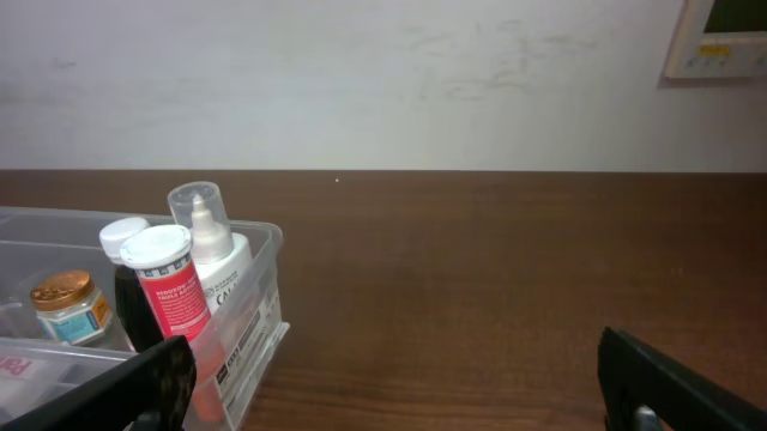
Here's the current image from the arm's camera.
Question: Where's the yellow-topped jar at (70, 304) relative to the claw, left or right? Return JSON.
Answer: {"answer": "left"}

Question: How far in the gripper's pointing direction does the yellow-topped jar at (70, 304) lie beyond the fingertips? (in millimetres) Return JSON.
Answer: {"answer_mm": 171}

